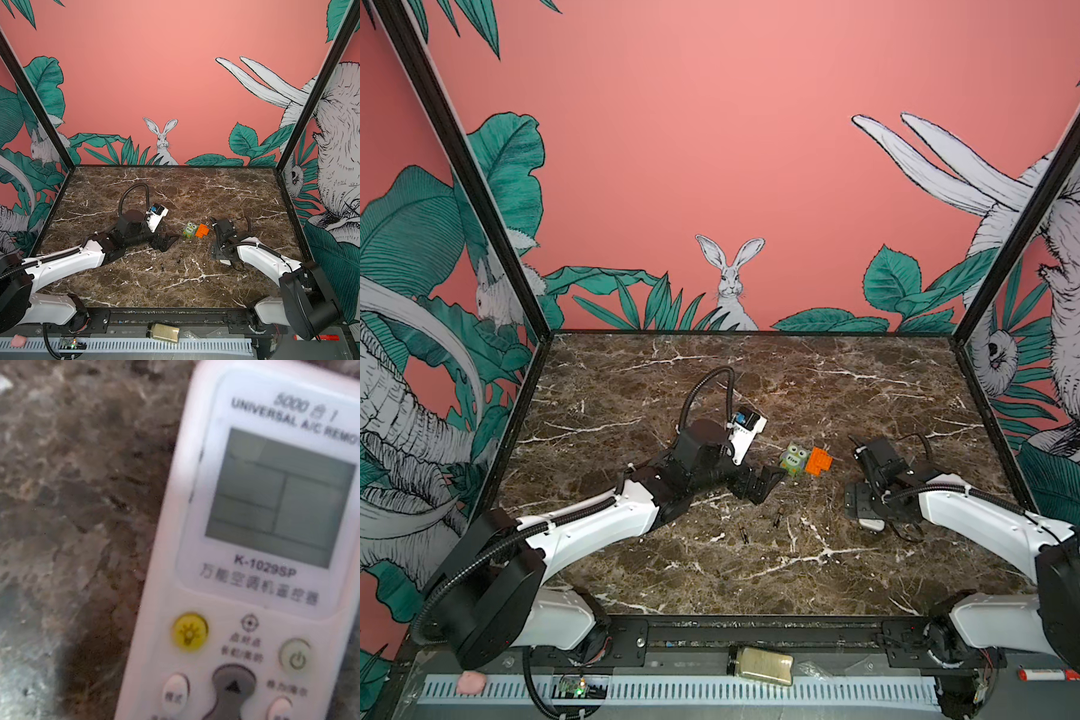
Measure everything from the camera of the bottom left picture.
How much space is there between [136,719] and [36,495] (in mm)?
59

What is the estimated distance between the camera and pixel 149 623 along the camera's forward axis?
0.091 metres

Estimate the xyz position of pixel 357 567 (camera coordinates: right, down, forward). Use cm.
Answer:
(4.1, 0.6, 8.9)

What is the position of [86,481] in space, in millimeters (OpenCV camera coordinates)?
(-24, -14, 107)

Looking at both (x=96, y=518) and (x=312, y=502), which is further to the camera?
(x=96, y=518)

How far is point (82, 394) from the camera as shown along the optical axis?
0.104m

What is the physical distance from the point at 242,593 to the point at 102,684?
2.04 inches

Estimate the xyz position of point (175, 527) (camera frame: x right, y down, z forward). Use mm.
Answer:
(0, -2, 88)

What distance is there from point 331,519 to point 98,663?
73mm

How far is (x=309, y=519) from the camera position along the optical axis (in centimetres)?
8.7

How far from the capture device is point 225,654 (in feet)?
0.300

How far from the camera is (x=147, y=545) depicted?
110 millimetres

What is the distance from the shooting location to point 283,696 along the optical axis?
0.093 meters

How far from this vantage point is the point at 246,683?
3.55 inches

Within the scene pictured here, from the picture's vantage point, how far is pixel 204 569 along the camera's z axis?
8.9 centimetres

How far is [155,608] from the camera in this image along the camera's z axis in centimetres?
9.0

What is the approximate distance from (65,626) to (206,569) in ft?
0.154

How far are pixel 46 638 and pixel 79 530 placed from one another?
30 mm

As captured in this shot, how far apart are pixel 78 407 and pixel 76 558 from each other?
0.037 metres

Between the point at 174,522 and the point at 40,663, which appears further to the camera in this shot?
the point at 40,663
